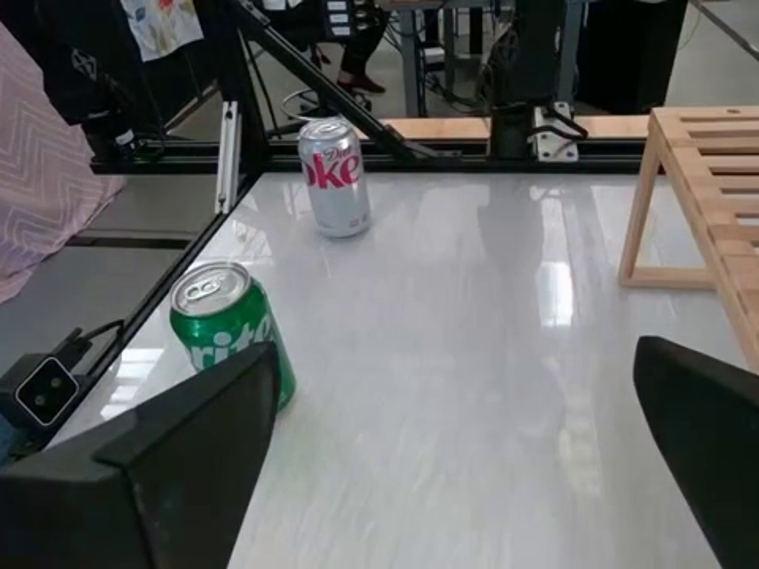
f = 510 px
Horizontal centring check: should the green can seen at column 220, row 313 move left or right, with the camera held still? right
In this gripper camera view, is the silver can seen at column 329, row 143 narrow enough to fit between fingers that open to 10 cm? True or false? True.
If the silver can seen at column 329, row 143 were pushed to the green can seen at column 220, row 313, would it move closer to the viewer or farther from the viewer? closer
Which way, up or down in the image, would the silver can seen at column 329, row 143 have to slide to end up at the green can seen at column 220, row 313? down
